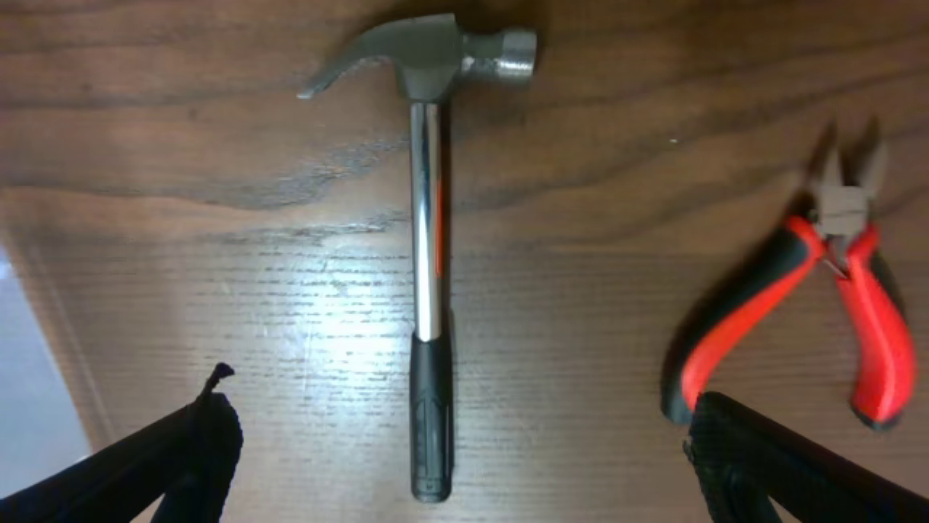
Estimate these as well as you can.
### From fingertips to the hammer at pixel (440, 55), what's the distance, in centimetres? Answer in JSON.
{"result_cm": 9.5}

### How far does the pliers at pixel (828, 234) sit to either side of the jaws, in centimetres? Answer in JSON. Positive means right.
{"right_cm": 11.3}

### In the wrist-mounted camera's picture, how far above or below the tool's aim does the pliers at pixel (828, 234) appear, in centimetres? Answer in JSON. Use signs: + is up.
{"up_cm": 1.8}

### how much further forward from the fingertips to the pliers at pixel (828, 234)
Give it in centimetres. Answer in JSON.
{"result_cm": 6.3}

